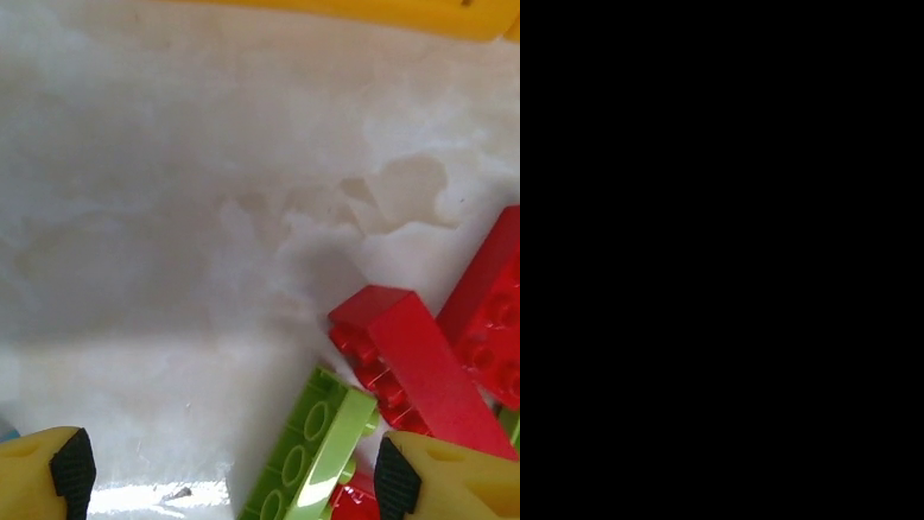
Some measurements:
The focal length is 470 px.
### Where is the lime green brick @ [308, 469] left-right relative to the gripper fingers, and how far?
right by 2.2 centimeters

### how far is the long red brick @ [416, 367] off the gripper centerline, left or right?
right by 5.3 centimeters

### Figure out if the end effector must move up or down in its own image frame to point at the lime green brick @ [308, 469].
down

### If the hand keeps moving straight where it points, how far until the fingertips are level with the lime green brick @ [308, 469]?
approximately 2.9 centimeters

